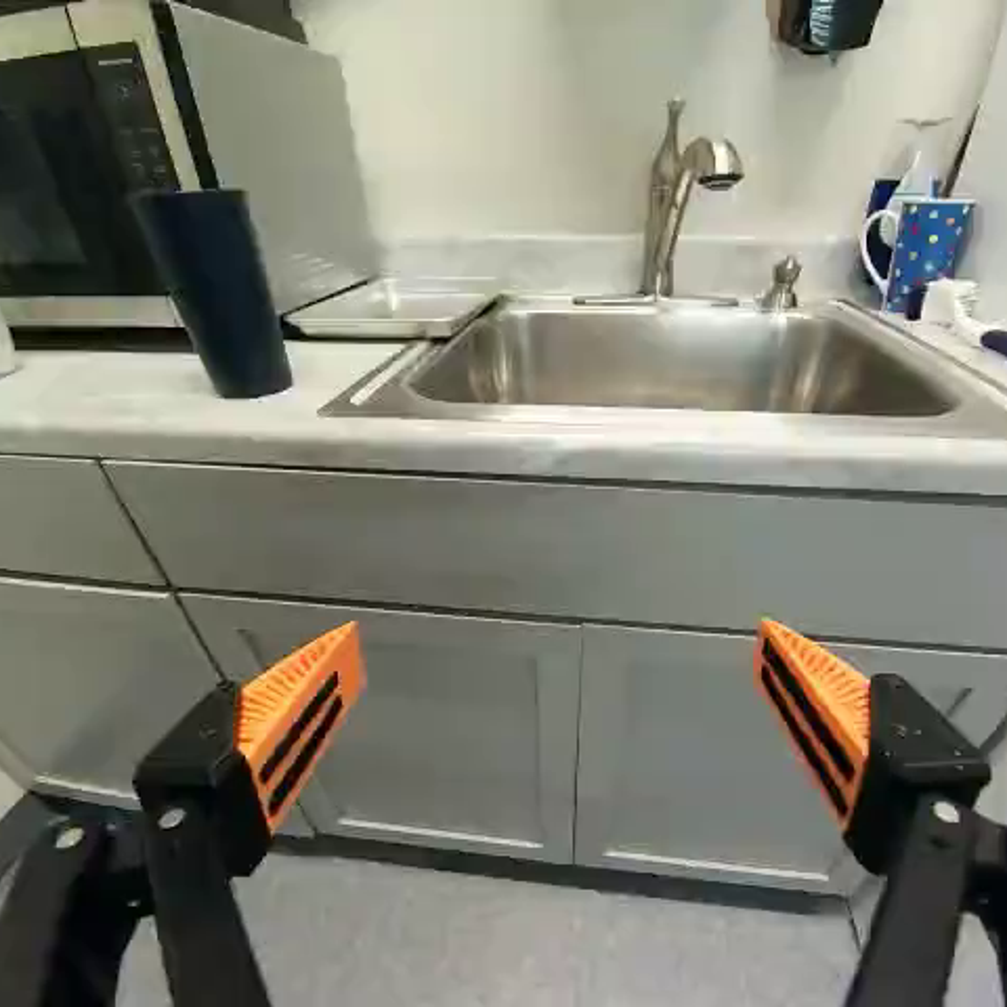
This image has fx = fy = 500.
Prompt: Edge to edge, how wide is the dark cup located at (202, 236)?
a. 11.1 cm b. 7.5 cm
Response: b.

